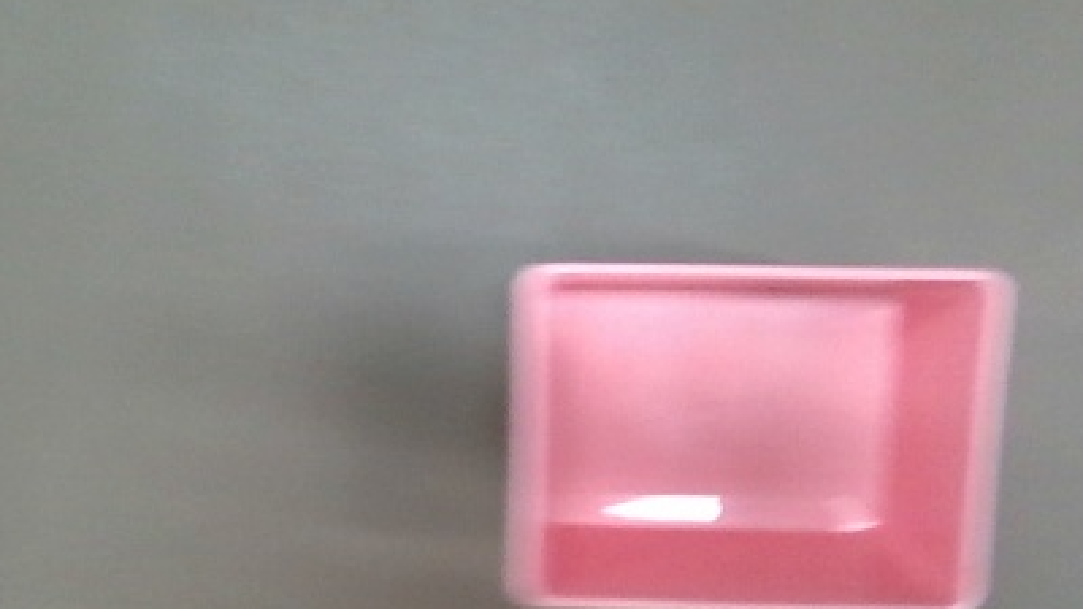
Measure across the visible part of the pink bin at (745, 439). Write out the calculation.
Physical span ≈ 14.9 cm
Opposite edges: (512, 433), (996, 446)
Span in the image = √((996 - 512)² + (446 - 433)²) = 484 px
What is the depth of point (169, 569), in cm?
41.5
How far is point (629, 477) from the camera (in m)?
0.396
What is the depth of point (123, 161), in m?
0.389
